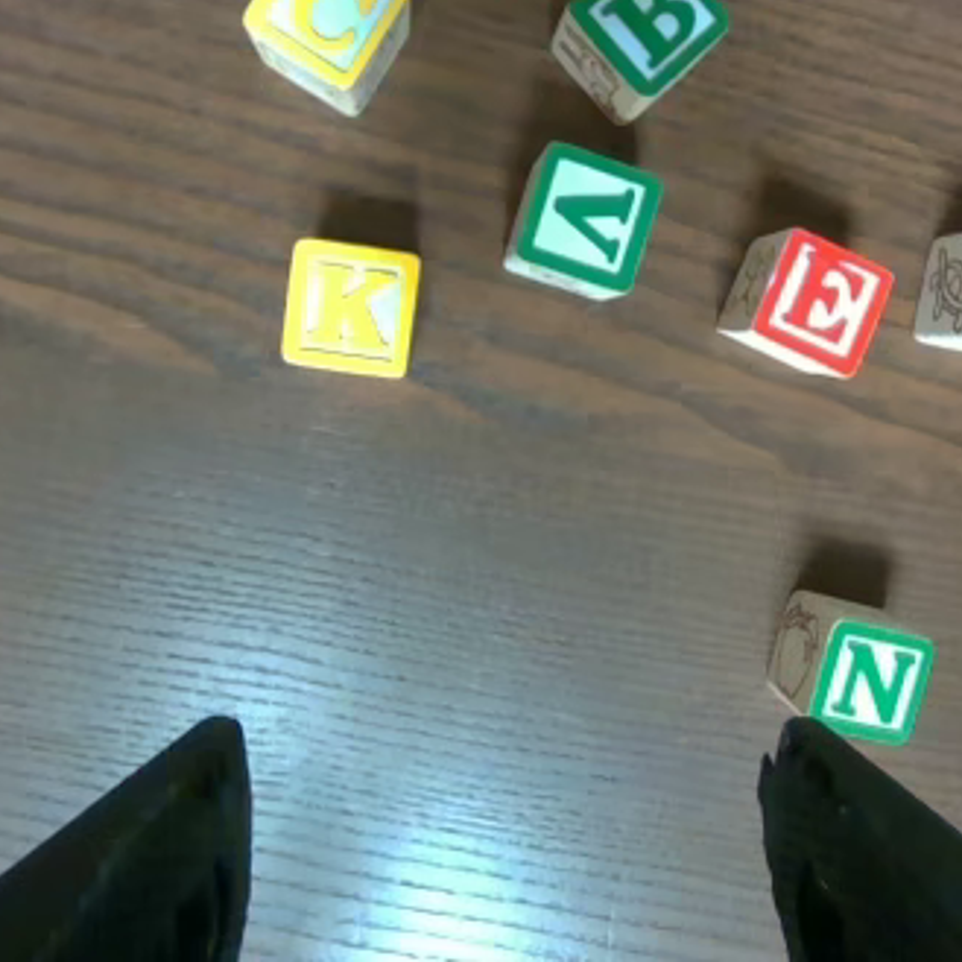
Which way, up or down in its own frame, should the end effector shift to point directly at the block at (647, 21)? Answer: up
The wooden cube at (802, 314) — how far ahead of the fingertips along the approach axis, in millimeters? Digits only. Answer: 158
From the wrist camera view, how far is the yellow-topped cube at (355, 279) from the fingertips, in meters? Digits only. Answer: 0.154
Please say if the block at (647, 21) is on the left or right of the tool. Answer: right
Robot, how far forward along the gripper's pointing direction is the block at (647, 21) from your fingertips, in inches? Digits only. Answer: 7.1
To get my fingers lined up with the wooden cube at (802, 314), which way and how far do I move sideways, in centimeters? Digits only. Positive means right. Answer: 7.6
